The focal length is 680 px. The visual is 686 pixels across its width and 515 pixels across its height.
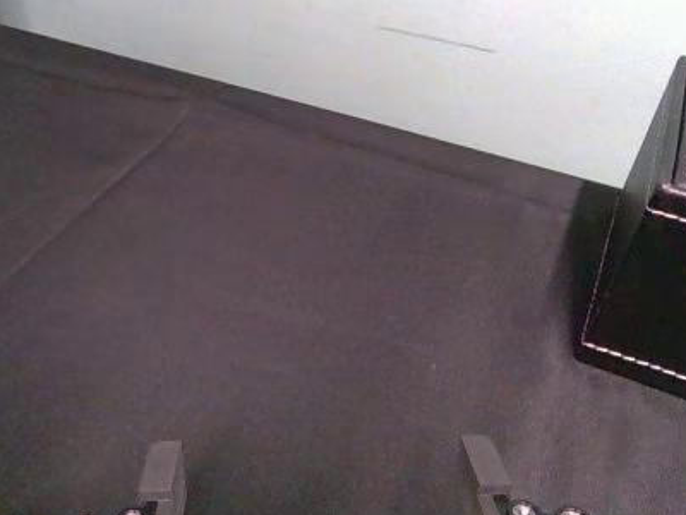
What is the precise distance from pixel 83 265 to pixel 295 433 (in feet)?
0.471

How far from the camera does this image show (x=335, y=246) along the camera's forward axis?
362 millimetres

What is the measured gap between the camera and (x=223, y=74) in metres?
0.821

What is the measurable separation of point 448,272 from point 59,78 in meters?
0.318

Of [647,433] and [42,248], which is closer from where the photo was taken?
[647,433]

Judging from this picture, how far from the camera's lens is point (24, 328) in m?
0.297

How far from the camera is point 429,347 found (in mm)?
314

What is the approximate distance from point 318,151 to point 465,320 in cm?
15.6

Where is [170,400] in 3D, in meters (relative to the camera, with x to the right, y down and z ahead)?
(-0.072, 0.060, 0.277)

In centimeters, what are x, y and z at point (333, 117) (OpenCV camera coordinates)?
(-0.7, -9.5, 46.0)

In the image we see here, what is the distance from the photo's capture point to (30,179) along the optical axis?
0.380 metres

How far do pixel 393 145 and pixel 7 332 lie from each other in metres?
0.258

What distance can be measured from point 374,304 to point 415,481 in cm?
9.4

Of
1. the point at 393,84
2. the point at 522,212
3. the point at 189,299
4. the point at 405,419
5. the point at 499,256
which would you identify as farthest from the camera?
the point at 393,84

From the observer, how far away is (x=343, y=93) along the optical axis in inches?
30.35

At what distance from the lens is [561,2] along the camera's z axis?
0.628 metres

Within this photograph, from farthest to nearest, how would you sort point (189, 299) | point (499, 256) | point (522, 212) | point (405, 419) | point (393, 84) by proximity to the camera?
point (393, 84), point (522, 212), point (499, 256), point (189, 299), point (405, 419)

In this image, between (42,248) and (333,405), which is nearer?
(333,405)

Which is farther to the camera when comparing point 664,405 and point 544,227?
point 544,227

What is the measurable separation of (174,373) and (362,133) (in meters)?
0.225

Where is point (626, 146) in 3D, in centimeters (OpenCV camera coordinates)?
(27.6, -10.8, 68.4)

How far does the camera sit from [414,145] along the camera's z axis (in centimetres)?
44.2

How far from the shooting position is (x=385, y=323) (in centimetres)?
32.3
